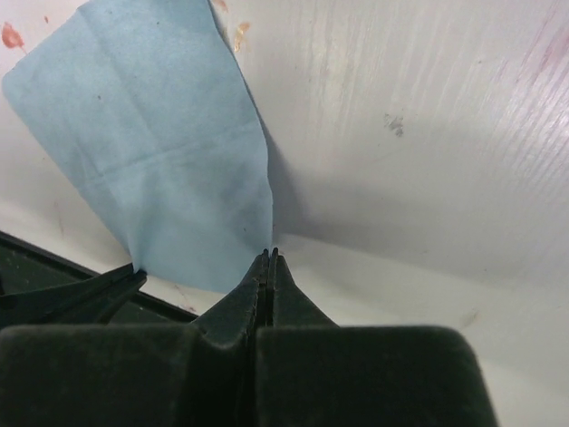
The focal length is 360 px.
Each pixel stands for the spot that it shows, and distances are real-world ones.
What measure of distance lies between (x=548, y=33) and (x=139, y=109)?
5.77 inches

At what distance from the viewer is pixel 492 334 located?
6.02 inches

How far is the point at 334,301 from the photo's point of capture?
0.179 m

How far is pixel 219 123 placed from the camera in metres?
0.143

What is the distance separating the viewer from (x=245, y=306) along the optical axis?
89mm

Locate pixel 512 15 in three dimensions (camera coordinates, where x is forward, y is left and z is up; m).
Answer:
(0.091, -0.059, 0.051)

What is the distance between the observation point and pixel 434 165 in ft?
0.395

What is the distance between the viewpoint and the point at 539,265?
12.7 centimetres

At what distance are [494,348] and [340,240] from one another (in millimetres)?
85

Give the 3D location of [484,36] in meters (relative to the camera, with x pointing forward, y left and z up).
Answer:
(0.095, -0.054, 0.048)

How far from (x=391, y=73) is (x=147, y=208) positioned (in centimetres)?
13.9

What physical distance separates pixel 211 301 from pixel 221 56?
14.8 centimetres

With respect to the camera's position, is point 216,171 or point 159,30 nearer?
point 159,30

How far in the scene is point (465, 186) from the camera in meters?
0.121

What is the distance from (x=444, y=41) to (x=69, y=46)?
14.7 cm

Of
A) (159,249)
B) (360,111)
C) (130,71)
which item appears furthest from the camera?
(159,249)

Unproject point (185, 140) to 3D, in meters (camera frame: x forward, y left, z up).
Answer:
(0.155, 0.043, 0.032)

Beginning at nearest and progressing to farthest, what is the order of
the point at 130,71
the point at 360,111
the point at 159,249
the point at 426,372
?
the point at 426,372 → the point at 360,111 → the point at 130,71 → the point at 159,249

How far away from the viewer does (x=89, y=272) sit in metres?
0.263

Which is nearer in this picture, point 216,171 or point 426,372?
point 426,372

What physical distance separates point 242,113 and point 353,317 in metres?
0.114

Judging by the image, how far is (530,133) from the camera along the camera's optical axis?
0.342ft

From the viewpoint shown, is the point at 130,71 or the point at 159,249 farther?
the point at 159,249
